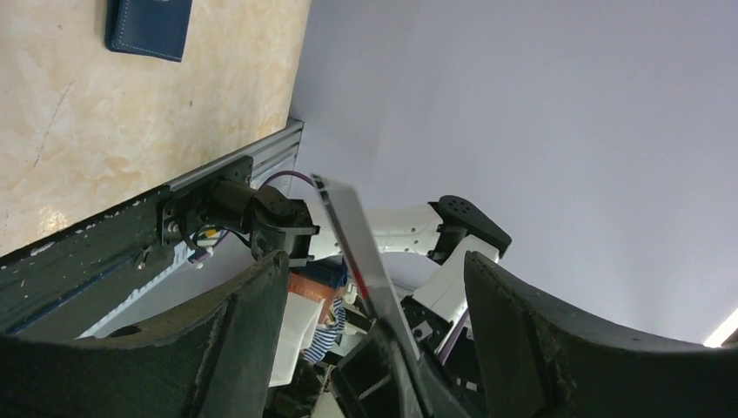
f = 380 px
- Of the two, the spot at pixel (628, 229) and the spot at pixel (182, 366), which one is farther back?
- The spot at pixel (628, 229).
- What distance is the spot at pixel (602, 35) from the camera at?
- Around 22.6 inches.
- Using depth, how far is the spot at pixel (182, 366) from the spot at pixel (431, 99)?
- Around 26.0 inches.
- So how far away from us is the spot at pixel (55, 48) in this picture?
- Around 9.8 inches.
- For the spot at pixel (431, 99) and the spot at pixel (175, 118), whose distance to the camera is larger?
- The spot at pixel (431, 99).
